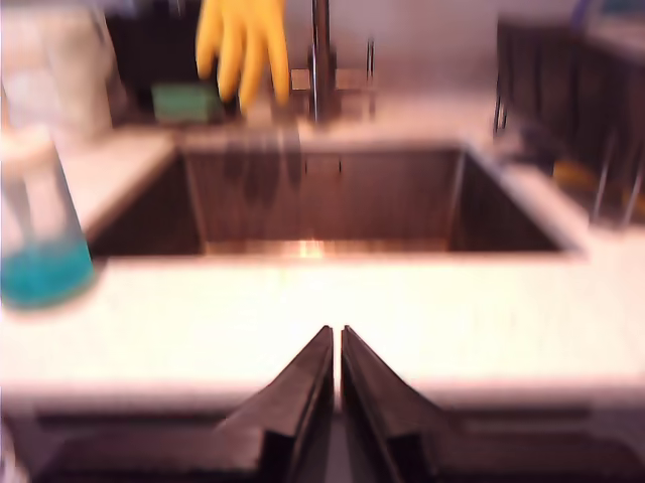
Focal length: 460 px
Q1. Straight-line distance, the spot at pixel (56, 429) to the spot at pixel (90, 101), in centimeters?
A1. Approximately 51.0cm.

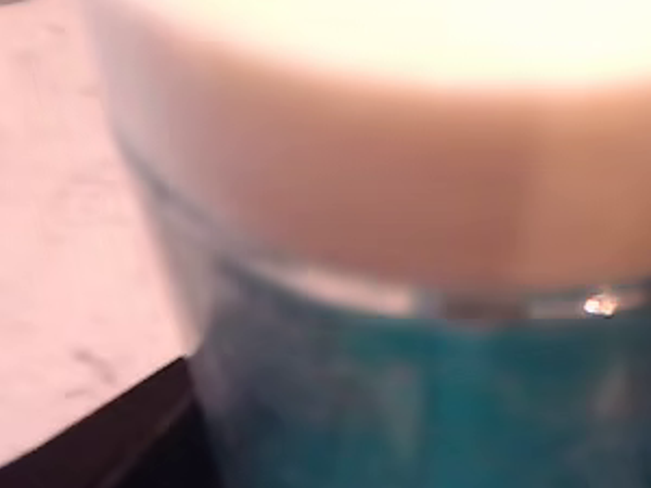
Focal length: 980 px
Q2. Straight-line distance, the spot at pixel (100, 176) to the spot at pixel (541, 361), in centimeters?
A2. Approximately 15.6cm.

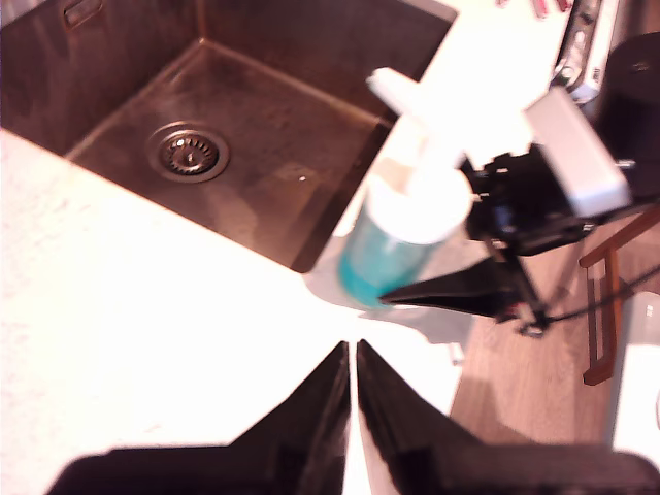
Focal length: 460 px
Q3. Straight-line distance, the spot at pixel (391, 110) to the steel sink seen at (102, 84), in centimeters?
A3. Approximately 39.2cm.

